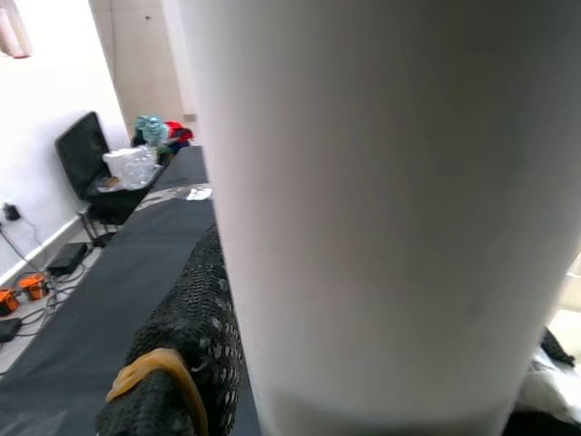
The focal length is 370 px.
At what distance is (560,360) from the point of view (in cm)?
6.8

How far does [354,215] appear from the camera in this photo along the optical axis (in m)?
0.06

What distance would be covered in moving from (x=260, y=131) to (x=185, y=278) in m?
0.03

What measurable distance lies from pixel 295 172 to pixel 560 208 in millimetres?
45

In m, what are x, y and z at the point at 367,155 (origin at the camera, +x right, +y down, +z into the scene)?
(0.012, -0.009, 0.057)

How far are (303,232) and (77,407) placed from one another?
11.10 inches

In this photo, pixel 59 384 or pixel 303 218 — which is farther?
pixel 59 384

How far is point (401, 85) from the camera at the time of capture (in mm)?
53

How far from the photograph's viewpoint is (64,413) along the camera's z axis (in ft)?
0.84

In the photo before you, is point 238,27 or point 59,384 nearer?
point 238,27

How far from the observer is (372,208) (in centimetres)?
6.1

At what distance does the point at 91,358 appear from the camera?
0.976 feet

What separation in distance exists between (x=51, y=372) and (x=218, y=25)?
0.33 metres

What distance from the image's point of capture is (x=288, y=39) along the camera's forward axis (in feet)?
0.18

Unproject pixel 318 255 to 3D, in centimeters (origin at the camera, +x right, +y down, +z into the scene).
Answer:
(0.5, 0.7, 6.6)

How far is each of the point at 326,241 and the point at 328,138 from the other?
0.059ft

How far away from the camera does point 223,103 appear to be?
0.06m

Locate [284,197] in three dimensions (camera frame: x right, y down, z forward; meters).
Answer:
(-0.001, -0.003, 0.064)

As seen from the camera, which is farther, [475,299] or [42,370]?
[42,370]

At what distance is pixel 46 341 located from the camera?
31.9 cm

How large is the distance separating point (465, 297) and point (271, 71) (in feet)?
0.17
